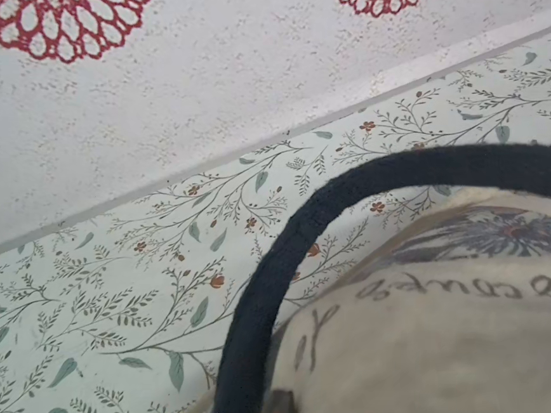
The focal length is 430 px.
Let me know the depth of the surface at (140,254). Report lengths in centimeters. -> About 52.4 cm
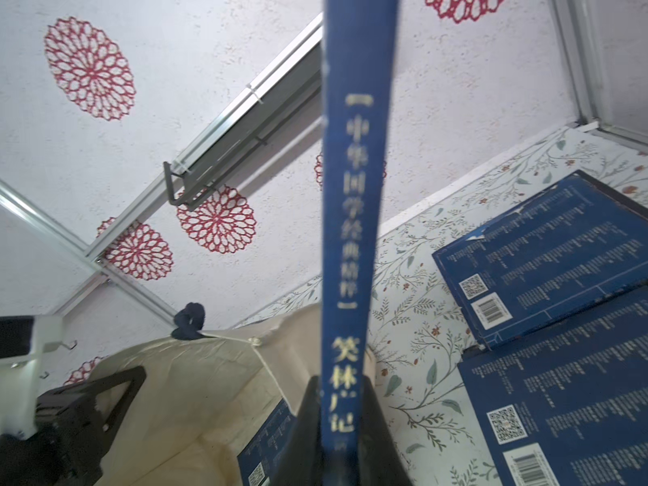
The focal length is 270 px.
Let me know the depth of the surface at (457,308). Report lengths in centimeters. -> About 40.7 cm
